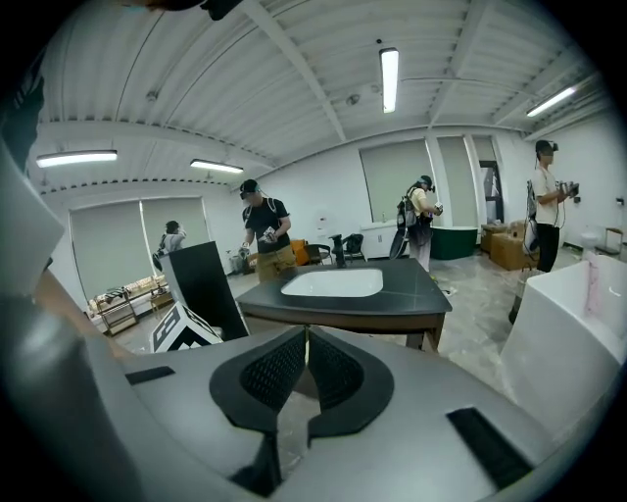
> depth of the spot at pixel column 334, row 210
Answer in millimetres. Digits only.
3371
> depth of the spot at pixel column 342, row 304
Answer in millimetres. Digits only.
457
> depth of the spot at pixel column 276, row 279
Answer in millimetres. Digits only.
828
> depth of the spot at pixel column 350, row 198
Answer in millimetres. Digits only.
3189
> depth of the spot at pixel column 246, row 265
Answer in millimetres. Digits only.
4129
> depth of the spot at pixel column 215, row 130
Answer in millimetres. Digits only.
1737
